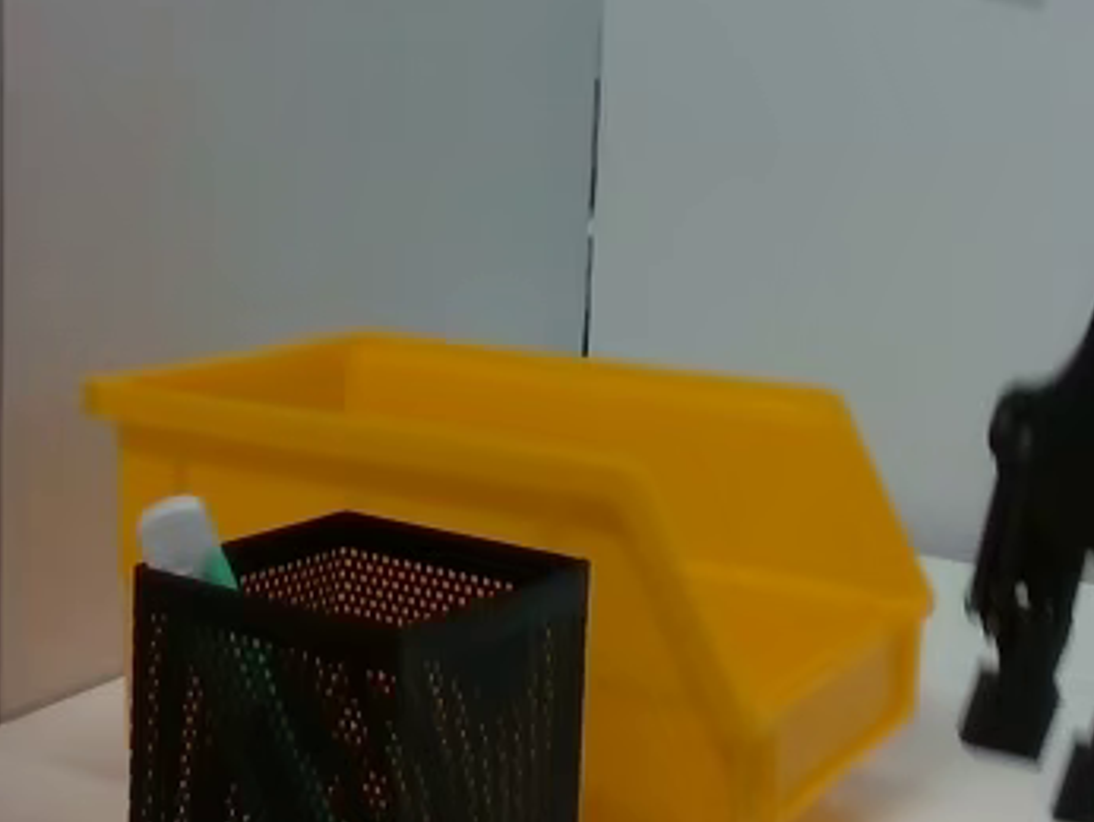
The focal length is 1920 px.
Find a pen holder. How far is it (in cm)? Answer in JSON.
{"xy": [362, 722], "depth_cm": 37.2}
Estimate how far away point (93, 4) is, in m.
0.619
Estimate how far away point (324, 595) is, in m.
0.448
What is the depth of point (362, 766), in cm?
37.3
